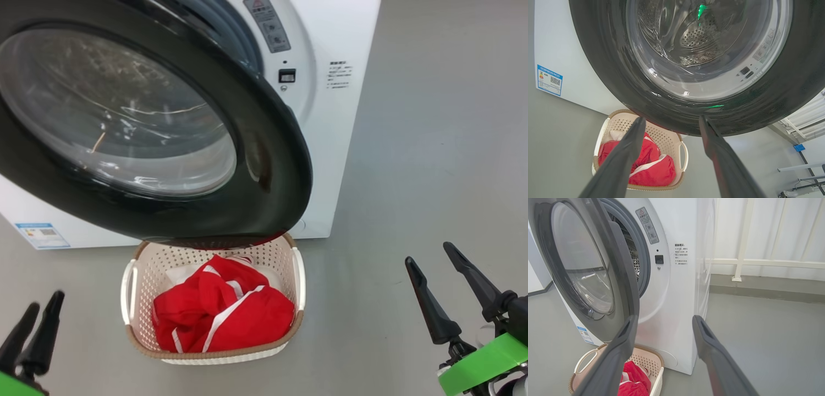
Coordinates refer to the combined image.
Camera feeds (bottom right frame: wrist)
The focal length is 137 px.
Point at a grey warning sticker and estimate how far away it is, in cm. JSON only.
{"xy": [647, 225], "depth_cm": 31.1}
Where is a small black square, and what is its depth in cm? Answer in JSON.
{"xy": [658, 259], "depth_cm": 34.3}
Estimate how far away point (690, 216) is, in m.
0.258
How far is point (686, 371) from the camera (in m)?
0.489
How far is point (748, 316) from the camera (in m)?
0.811
